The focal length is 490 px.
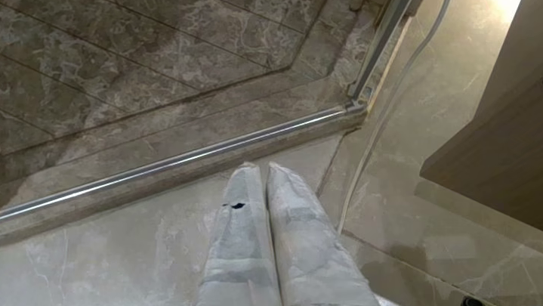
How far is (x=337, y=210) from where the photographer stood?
0.71 meters

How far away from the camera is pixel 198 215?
688 mm

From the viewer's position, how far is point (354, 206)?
716 millimetres

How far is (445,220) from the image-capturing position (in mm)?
723

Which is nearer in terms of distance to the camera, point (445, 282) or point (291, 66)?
point (445, 282)

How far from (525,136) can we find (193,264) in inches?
17.01

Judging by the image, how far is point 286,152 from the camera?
739 millimetres

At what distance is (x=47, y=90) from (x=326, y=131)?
16.25 inches

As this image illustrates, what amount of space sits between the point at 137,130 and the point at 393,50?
390 mm

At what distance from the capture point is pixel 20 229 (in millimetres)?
627

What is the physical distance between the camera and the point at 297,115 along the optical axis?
721mm

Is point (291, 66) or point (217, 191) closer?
point (217, 191)

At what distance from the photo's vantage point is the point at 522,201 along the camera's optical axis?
18.32 inches

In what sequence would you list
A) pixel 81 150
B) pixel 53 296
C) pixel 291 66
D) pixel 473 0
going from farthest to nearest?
1. pixel 473 0
2. pixel 291 66
3. pixel 81 150
4. pixel 53 296

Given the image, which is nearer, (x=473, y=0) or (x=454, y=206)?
(x=454, y=206)

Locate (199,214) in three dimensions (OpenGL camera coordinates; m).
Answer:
(-0.100, -0.088, -0.689)

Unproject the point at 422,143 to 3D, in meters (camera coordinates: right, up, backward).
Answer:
(0.217, 0.010, -0.759)

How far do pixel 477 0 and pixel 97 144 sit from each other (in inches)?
24.98

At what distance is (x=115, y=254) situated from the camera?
0.66 meters

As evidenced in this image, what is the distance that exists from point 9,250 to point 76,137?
7.18 inches

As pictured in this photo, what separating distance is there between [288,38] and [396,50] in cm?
15.9

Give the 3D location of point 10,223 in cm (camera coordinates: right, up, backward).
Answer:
(-34.4, -9.2, -62.4)

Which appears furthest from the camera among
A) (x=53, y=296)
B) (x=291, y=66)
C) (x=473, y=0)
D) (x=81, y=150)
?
(x=473, y=0)
